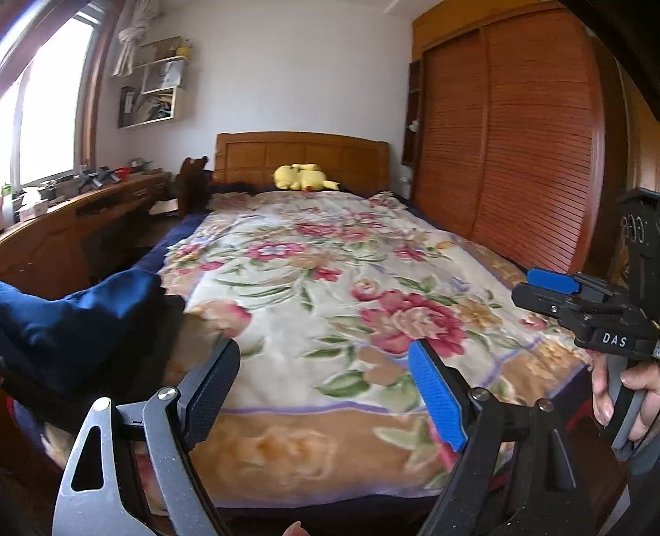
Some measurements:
Operator: How much does the yellow plush toy seen at (308, 177) measure along its longest side? I need it in metres.
Robot: 0.37
Operator: Tell which is farther away: the yellow plush toy seen at (308, 177) or the wooden wardrobe seen at (512, 153).
Robot: yellow plush toy
Operator: What's the camera depth reading for the headboard seen at (246, 157)? I need it in metres.
Robot: 1.71
Operator: distance from camera to the floral blanket seen at (324, 285)? I need it in metres.
Robot: 0.68
